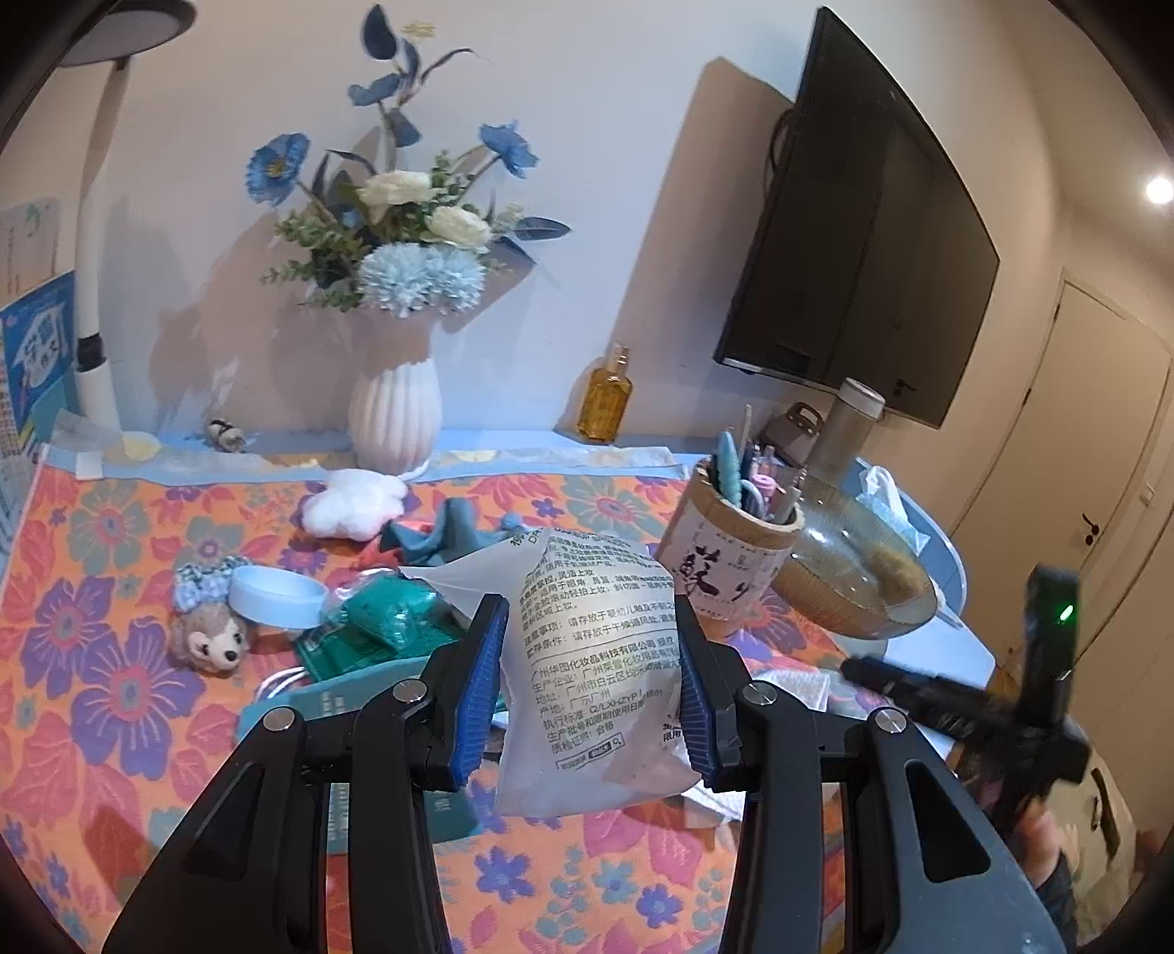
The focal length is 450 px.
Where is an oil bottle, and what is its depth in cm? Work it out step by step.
Pixel: (605, 400)
Opposite edges: (592, 441), (623, 346)
Span in pixels = sqrt((623 - 592)^2 + (441 - 346)^2) = 100 px
Actual span: about 13.2 cm
Depth = focal length * actual span / span in pixels = 450 * 13.2 / 100 = 59.4 cm
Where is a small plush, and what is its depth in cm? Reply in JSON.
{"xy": [209, 638], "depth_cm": 18.2}
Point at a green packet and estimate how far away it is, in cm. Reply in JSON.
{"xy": [389, 616], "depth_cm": 22.0}
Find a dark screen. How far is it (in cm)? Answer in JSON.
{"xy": [858, 242], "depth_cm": 48.6}
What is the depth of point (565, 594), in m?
0.11
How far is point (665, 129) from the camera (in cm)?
39.6
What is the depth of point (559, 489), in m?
0.46
